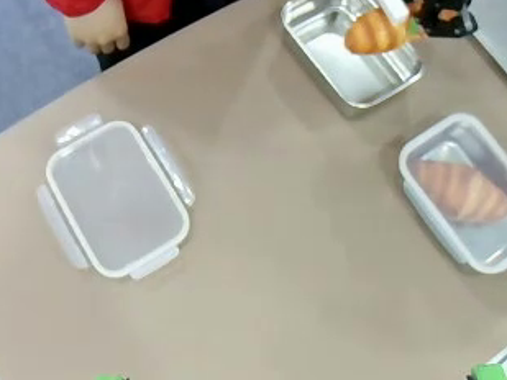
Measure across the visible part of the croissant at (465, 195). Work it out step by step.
Actual size ~ 11.9 cm
Edges: (424, 161), (495, 220)
Size in pixels = sqrt((495 - 424)**2 + (220 - 161)**2) = 92 px
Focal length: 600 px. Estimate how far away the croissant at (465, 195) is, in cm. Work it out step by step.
Distance from the camera = focal length * actual size / size in pixels = 600 * 11.9 / 92 = 77.6 cm
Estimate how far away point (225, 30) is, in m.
0.791
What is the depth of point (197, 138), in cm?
74.3
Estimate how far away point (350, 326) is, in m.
0.696
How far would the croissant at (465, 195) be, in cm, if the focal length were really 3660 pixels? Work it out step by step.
Distance from the camera = focal length * actual size / size in pixels = 3660 * 11.9 / 92 = 473.4 cm
